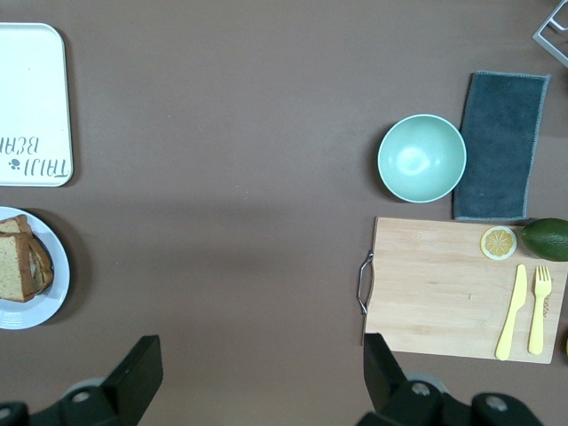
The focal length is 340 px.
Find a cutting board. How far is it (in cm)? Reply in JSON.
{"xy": [440, 296], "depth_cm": 58.9}
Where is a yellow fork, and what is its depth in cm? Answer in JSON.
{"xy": [543, 283], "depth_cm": 57.4}
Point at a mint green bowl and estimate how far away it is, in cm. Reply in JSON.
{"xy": [422, 155], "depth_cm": 55.7}
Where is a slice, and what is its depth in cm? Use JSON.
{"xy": [16, 286], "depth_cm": 54.8}
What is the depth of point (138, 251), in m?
0.610
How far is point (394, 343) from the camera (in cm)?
60.3
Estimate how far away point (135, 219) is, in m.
0.602
